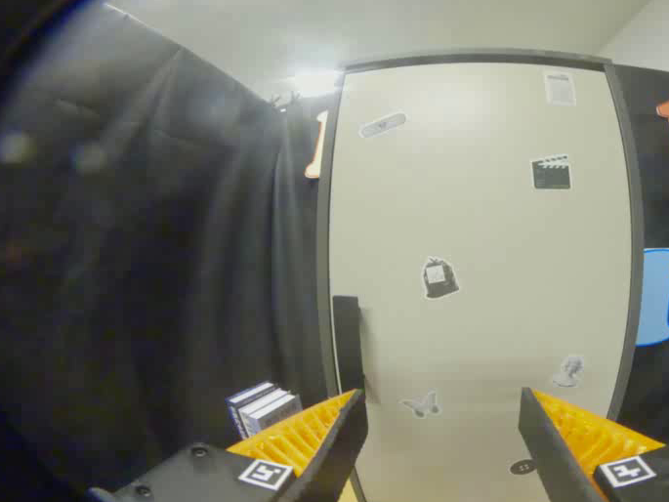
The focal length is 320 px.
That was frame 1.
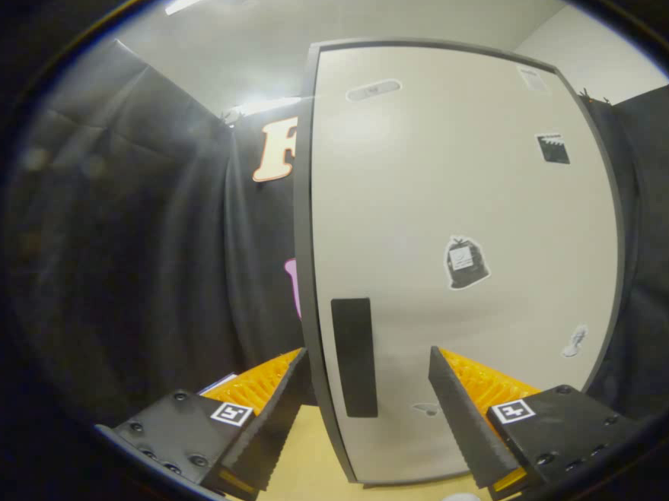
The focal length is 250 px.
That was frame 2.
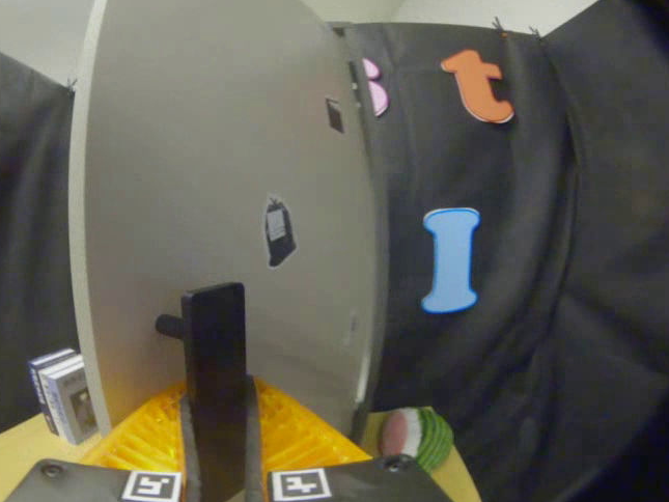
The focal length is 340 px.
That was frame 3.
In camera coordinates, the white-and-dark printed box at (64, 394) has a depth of 51 cm.
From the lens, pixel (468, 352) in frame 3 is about 92 cm away.
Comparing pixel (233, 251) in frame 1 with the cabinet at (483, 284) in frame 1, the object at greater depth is pixel (233, 251) in frame 1.
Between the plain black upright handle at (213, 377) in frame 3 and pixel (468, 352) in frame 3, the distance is 97 cm.
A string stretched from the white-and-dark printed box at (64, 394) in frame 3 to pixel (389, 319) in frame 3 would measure 85 cm.
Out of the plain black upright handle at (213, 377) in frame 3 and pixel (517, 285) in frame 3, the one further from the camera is pixel (517, 285) in frame 3.
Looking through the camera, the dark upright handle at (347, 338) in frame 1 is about 36 cm away.
